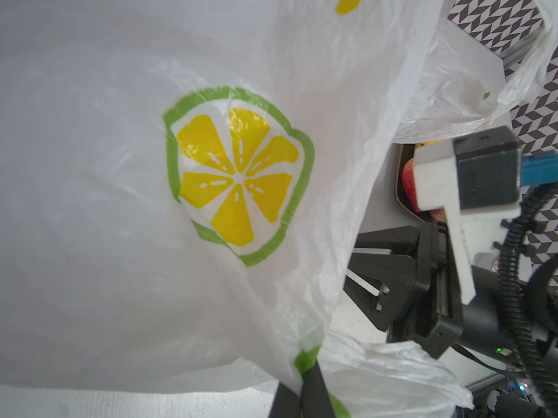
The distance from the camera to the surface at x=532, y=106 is 59.1 cm.
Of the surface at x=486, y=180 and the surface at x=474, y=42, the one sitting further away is the surface at x=474, y=42.
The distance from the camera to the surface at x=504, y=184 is 11.7 cm.
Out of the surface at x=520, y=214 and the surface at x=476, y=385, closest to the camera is the surface at x=520, y=214.
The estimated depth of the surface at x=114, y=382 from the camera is 18.3 cm.
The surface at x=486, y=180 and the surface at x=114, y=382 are 28.5 cm apart.
